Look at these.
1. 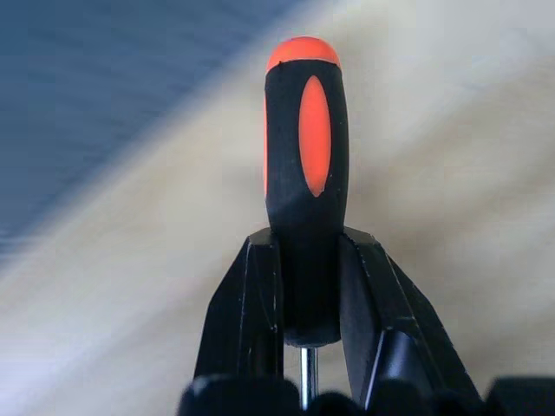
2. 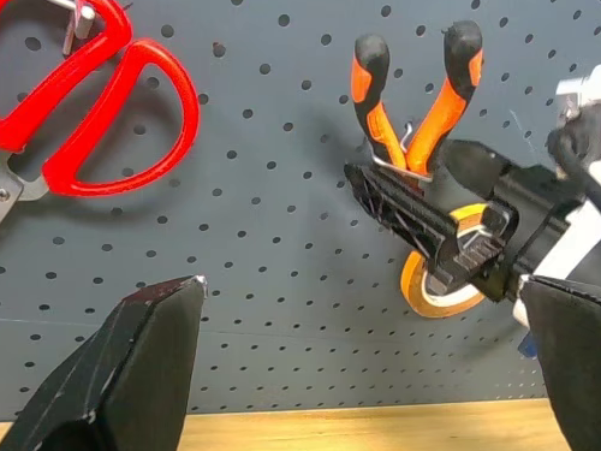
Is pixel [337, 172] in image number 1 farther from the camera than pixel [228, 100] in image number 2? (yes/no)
No

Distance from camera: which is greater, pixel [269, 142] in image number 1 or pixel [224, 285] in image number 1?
Pixel [269, 142] in image number 1

